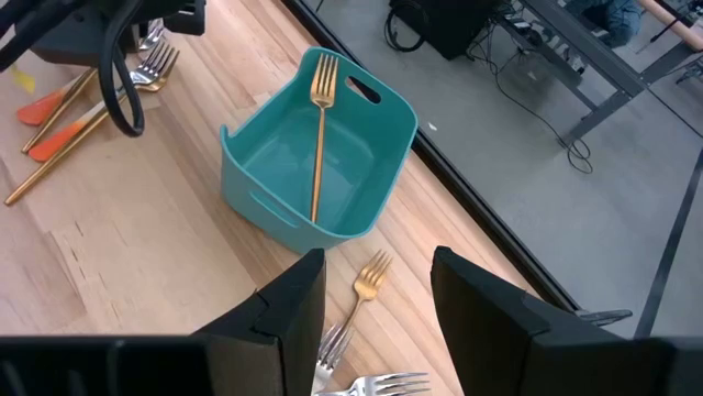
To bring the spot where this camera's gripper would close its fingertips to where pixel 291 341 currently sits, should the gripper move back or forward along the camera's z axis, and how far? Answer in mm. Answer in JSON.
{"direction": "back", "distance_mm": 45}

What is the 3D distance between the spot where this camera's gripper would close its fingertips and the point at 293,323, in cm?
4.9

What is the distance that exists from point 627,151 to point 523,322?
3.70 meters

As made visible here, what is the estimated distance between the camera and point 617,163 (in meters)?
2.75

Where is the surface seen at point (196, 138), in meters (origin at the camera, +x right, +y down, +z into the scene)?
(-0.156, -0.064, 0.363)

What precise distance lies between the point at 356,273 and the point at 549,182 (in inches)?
88.71

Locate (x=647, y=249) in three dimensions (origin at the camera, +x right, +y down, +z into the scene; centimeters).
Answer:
(195.7, 31.8, 230.9)

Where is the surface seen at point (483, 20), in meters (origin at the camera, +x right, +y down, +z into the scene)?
(0.830, -1.106, 2.173)

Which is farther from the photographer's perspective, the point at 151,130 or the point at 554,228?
the point at 554,228

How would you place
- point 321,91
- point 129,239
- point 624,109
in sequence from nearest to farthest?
point 129,239
point 321,91
point 624,109

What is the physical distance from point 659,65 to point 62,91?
9.344 feet

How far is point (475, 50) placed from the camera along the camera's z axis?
2607 mm

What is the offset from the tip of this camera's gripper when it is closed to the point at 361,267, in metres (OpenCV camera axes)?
(0.003, 0.050, 0.253)

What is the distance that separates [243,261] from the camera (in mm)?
316

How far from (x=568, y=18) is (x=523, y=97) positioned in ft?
1.90

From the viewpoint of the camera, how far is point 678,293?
2.19 metres

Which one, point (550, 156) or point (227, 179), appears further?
point (550, 156)

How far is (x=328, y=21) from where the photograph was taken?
213.9 cm

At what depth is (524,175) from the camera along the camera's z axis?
214.1 centimetres

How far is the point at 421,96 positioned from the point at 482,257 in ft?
6.02

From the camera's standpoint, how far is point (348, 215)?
375 millimetres

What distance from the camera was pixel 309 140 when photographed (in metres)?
0.42

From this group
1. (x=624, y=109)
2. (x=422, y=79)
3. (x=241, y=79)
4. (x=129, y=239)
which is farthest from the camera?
(x=624, y=109)

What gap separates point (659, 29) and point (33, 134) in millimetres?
2859

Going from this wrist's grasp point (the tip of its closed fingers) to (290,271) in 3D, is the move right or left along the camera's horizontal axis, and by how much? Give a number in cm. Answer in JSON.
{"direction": "left", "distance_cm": 2.5}

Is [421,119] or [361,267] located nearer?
[361,267]

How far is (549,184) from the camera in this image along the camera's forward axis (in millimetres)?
2205
